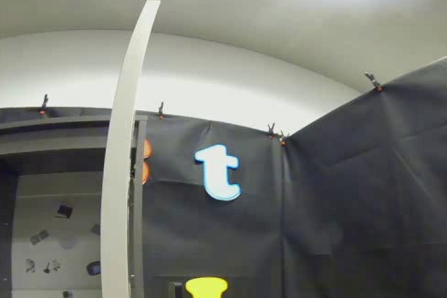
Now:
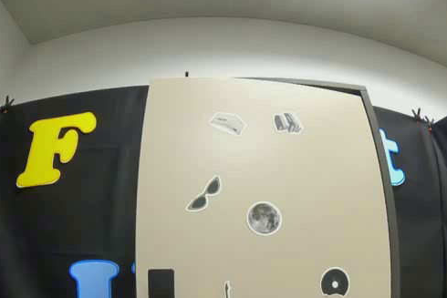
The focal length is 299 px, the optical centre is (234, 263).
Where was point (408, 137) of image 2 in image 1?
[254, 151]
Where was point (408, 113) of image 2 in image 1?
[261, 128]
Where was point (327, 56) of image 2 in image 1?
[190, 73]
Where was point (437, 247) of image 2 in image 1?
[272, 258]
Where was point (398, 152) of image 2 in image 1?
[237, 168]
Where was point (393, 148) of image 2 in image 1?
[233, 163]
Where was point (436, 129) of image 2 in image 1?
[288, 143]
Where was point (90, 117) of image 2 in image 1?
out of view
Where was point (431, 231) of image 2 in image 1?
[265, 243]
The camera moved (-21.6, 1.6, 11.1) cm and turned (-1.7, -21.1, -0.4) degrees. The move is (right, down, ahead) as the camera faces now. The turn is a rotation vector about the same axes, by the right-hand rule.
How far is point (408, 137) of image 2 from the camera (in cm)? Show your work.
Same point in image 1: (254, 151)
Lens distortion: too large to triangulate
Depth ≈ 103.5 cm
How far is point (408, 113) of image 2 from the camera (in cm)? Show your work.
Same point in image 1: (261, 128)
Lens distortion: too large to triangulate
Depth ≈ 105.7 cm
